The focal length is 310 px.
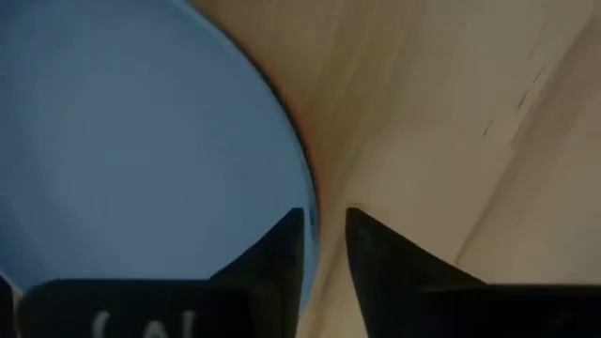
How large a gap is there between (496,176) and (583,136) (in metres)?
0.047

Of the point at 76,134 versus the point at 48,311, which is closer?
the point at 48,311

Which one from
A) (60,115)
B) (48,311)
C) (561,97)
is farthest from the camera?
(60,115)

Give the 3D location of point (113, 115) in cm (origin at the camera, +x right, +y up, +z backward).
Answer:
(-12.6, 3.8, -20.0)

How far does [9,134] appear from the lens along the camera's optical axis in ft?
0.700

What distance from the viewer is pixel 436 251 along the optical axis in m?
0.200

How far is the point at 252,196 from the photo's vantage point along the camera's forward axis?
203mm

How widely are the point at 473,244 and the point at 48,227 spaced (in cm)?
30.9

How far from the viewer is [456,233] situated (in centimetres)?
19.4

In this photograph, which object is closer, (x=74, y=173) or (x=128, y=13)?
(x=128, y=13)

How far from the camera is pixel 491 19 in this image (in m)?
0.154

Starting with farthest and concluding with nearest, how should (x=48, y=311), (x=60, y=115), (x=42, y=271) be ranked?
(x=42, y=271)
(x=60, y=115)
(x=48, y=311)

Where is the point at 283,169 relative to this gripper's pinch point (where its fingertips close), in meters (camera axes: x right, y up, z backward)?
(-0.023, 0.021, -0.084)

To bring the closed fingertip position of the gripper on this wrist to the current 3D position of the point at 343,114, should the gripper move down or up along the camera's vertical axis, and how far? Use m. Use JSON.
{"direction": "up", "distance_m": 0.054}

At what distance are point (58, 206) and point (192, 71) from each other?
15.3 centimetres

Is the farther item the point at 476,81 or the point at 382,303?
the point at 476,81

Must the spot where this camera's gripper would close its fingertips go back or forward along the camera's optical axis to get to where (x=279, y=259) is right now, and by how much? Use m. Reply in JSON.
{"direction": "back", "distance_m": 0.042}

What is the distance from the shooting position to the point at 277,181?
0.643 ft

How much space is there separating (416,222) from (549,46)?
0.389 feet

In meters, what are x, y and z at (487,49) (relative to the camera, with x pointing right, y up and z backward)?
(0.097, 0.065, -0.158)

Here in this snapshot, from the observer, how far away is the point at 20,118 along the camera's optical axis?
0.686 feet

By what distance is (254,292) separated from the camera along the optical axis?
0.040m

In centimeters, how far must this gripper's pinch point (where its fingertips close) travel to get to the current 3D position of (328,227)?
10.1

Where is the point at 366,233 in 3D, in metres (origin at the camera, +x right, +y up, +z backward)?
(0.018, -0.017, -0.085)

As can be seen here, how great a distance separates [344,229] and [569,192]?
0.134 metres

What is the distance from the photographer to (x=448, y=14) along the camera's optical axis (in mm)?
156

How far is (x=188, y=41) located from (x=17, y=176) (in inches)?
6.70
